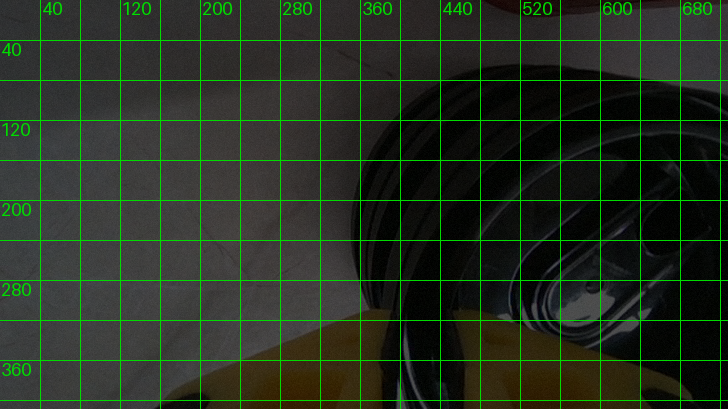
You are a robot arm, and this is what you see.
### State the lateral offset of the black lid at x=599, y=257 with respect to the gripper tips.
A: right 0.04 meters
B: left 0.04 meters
A

